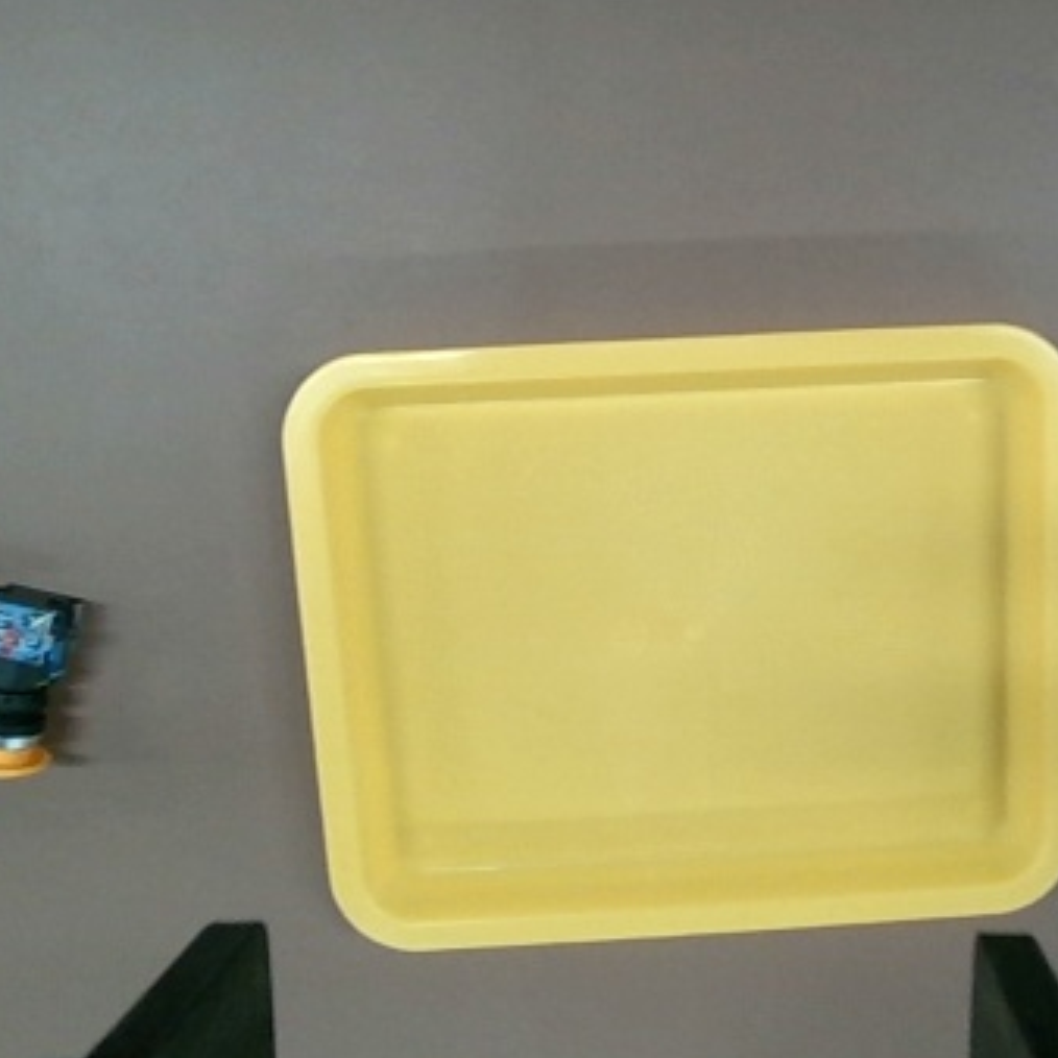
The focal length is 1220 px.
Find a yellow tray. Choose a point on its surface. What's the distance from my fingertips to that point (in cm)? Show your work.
Where the fingertips would meet: at (635, 962), depth: about 16.4 cm
Yellow tray: at (690, 627), depth: about 55.1 cm
Ahead = object depth - fingertip depth = 55.1 - 16.4 = 38.7 cm
Right of the fingertips: about 0.0 cm
Down from the fingertips: about -1.2 cm
Straight-line distance = sqrt(ahead^2 + right^2 + down^2) = sqrt(38.7^2 + 0.0^2 + (-1.2)^2) = 38.7 cm
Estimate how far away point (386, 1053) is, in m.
0.58
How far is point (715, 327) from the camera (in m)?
0.53
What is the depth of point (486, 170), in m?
0.52
